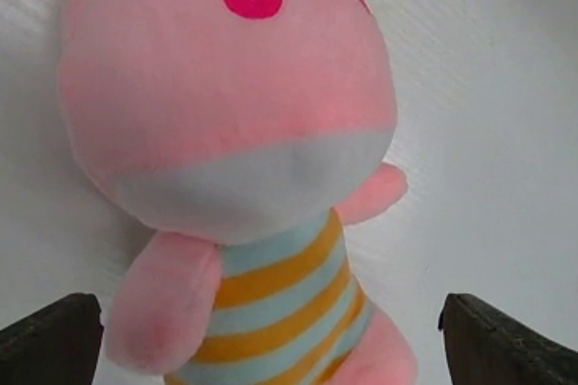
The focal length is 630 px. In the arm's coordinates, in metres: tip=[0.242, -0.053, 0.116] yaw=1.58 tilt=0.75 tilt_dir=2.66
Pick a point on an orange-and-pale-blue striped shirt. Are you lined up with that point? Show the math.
Orange-and-pale-blue striped shirt: pixel (293, 312)
Going straight down, the gripper lands at: (221, 263)
Offset right in the picture ≈ 0.023 m
Offset up in the picture ≈ -0.020 m
Picture right, in the arm's axes = (cos(yaw), sin(yaw)) = (cos(1.58), sin(1.58)) = (-0.009, 1.000)
Picture up, in the arm's axes = (-sin(yaw), cos(yaw)) = (-1.000, -0.009)
Move = offset right × picture right + offset up × picture up = 0.023 × (-0.009, 1.000) + (-0.020) × (-1.000, -0.009) = (0.020, 0.023) m
New position = tip + move = (0.242, -0.053) + (0.020, 0.023) = (0.262, -0.030) m
Length of the move = √(0.020² + 0.023²) = 0.030 m
Lined up (within 0.02 m)? 0.030 ≥ 0.02, so no
